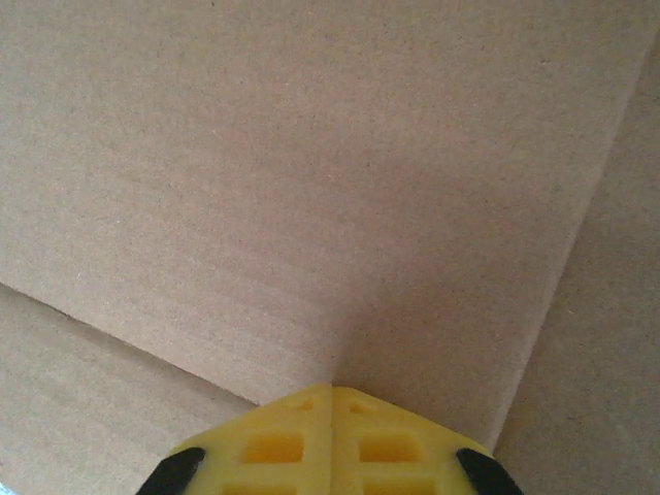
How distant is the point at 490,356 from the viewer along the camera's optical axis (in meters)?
0.086

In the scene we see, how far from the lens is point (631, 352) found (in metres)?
0.078

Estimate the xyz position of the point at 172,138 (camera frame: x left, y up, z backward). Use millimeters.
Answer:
(41, 29, -106)

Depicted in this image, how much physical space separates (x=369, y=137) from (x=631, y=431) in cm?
8.0

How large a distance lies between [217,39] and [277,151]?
1.32 inches

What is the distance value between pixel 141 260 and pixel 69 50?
6.4 centimetres

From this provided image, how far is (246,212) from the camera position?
10.1cm

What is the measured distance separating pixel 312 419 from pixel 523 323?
47mm

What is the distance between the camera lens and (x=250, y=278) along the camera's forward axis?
101 millimetres

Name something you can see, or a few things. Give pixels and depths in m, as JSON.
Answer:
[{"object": "floor", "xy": [309, 155], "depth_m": 0.096}]

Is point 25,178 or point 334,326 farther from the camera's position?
point 25,178

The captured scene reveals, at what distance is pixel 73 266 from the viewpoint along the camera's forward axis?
0.117 meters

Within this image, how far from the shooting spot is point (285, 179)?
9.8 cm

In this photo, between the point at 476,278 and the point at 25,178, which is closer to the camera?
the point at 476,278

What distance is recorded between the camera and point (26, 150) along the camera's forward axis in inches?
4.74

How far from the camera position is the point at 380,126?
0.298 ft

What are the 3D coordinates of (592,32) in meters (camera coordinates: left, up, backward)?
(-0.052, 0.043, -0.079)
